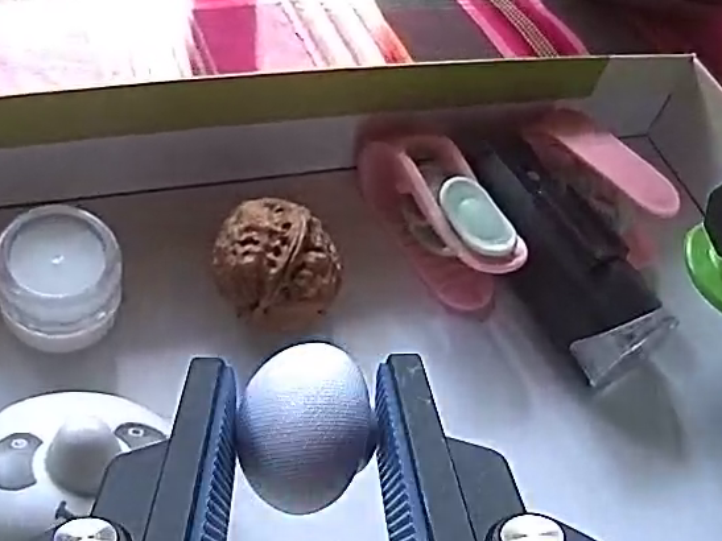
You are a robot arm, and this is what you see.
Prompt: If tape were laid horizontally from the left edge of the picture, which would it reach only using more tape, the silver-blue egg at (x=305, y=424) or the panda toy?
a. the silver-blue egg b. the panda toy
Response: a

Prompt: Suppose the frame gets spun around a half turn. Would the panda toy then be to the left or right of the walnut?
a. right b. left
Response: a

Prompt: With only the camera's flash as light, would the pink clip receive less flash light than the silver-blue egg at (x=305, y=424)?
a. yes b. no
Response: a

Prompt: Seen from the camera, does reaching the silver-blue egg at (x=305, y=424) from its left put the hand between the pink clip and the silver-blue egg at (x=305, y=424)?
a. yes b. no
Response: b

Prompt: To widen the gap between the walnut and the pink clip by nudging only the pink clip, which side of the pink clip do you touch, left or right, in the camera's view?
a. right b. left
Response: b

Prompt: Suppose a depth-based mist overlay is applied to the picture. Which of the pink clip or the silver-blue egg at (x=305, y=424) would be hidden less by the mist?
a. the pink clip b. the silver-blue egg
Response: b

